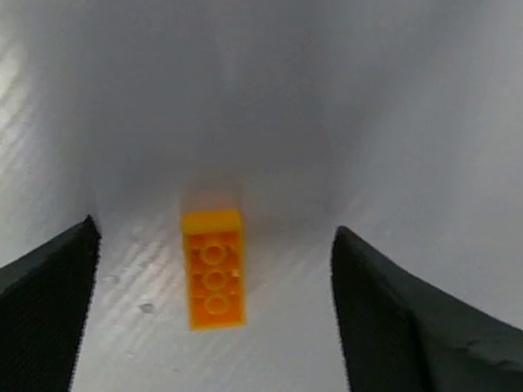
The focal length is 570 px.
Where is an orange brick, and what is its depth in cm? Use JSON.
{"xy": [213, 234], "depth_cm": 14.7}
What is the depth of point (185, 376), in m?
0.175
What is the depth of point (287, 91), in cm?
14.3
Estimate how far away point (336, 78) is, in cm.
14.3
